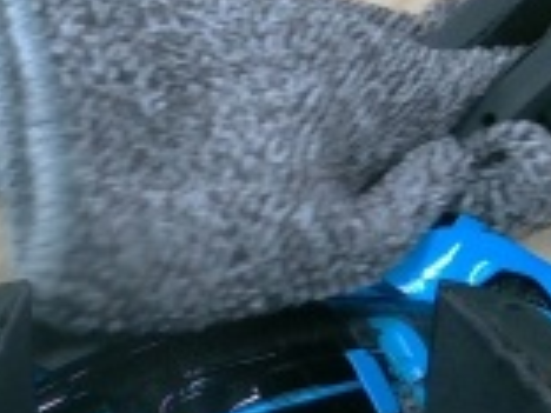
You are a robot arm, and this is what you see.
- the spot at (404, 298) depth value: 4.7 in
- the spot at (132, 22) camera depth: 5.0 in
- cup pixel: Cup not visible
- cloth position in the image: (206, 150)
